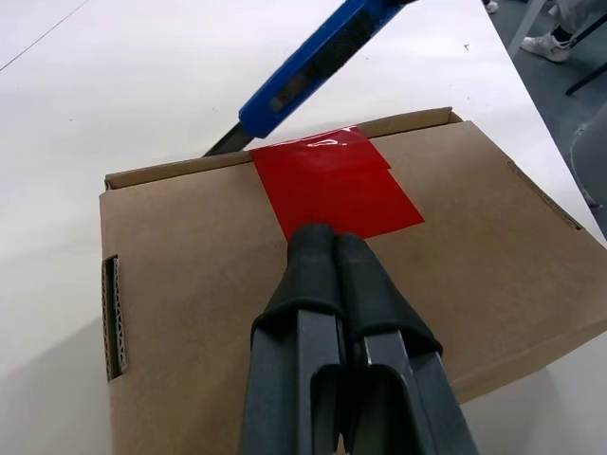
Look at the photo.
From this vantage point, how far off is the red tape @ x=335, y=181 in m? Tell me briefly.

Roughly 0.139 m from the viewpoint.

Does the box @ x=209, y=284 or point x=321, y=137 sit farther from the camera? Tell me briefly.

Looks like point x=321, y=137.

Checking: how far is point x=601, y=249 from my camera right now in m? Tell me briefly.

Maybe 0.120 m.

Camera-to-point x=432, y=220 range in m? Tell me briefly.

Point x=432, y=220 sits about 0.128 m away.

